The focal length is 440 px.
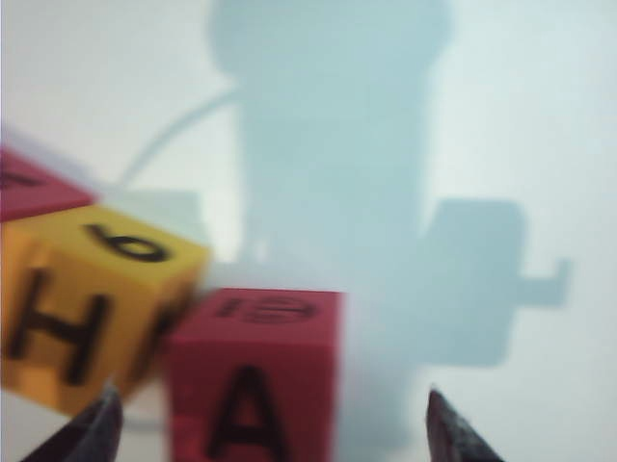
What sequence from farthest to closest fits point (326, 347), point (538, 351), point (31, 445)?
point (31, 445) > point (538, 351) > point (326, 347)

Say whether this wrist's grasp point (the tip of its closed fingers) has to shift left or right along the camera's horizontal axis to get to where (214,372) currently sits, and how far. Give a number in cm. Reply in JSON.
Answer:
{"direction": "left", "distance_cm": 1.9}

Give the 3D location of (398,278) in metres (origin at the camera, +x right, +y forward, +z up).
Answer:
(0.033, 0.169, -0.019)

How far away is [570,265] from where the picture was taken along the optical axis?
161 mm

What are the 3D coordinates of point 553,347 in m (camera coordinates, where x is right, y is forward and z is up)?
(0.091, 0.168, -0.045)

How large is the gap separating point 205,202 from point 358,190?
0.059 m

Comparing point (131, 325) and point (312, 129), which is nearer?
point (131, 325)

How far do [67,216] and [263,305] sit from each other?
71 mm

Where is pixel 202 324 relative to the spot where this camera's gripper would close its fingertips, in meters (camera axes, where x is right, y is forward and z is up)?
(-0.025, 0.037, 0.008)

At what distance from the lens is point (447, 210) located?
0.531 feet

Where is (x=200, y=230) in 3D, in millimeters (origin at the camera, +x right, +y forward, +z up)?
(-45, 174, 0)

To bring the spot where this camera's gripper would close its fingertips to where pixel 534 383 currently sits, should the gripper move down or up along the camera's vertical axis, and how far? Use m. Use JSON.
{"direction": "down", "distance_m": 0.023}

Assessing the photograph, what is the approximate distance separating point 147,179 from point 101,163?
0.064 feet

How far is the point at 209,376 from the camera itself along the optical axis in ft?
0.406

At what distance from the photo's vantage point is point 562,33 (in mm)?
146

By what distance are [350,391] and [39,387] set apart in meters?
0.110

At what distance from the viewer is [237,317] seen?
141 millimetres

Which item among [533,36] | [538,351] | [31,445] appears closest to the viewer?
[533,36]

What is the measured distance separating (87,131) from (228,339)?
10.7 centimetres

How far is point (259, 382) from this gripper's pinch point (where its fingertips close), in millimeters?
28

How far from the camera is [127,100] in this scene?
168mm

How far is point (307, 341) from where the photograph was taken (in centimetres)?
12.2

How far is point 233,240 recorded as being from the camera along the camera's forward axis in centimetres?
17.3

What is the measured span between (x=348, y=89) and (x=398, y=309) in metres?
0.085

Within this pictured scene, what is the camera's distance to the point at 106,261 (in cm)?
12.6

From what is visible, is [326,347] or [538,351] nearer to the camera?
[326,347]

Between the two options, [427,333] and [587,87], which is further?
[427,333]
